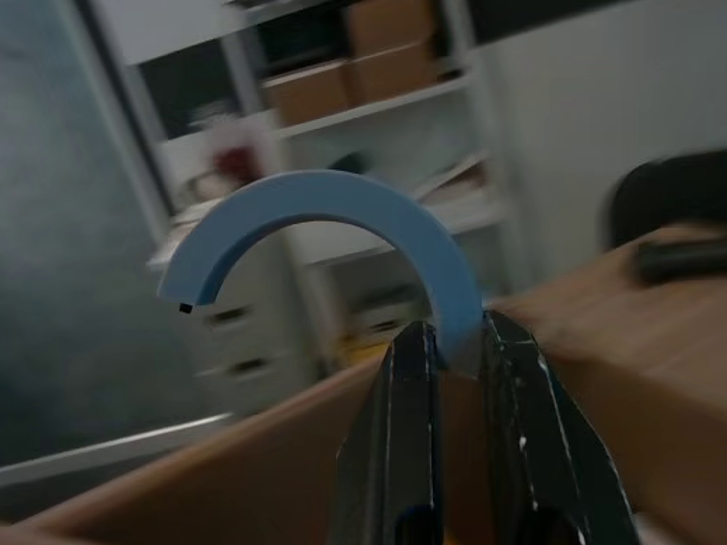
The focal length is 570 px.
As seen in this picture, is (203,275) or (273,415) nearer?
(203,275)

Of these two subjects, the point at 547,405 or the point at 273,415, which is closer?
the point at 547,405

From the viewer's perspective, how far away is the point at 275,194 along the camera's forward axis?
0.11 metres

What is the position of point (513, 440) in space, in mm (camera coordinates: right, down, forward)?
(19, 22, 73)

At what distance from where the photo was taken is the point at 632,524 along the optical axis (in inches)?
2.50

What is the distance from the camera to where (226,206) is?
108 millimetres

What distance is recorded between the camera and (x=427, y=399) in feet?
0.26

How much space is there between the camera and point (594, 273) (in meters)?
0.82

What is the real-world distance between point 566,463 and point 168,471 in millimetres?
325

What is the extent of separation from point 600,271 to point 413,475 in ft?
2.72

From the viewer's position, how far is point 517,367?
8.5cm

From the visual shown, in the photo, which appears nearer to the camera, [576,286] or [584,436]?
[584,436]

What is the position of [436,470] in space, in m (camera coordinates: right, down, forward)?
(0.009, 0.024, 0.069)

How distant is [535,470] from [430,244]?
0.05 m

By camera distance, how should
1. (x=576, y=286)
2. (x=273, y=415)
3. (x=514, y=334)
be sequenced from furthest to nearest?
(x=576, y=286)
(x=273, y=415)
(x=514, y=334)

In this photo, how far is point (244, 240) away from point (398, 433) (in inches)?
2.04

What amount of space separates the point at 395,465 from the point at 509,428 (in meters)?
0.02

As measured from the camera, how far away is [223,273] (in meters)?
0.11

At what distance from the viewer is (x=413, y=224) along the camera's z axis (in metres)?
0.11

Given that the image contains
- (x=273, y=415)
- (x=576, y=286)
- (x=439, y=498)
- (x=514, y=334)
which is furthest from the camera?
(x=576, y=286)

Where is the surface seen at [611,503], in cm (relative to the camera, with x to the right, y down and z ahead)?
(2.9, 2.7, 6.5)

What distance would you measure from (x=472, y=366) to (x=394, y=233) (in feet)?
0.10

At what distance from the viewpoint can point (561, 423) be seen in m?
0.07
